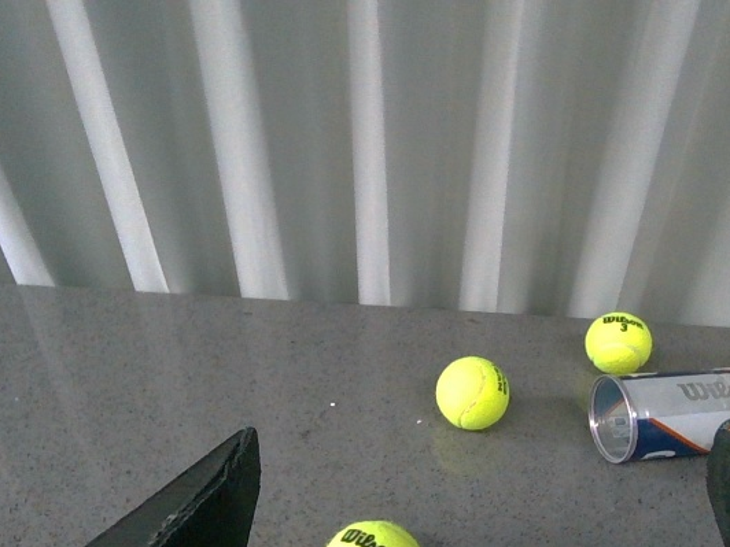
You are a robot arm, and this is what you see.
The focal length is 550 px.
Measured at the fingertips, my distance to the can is 414 millimetres.
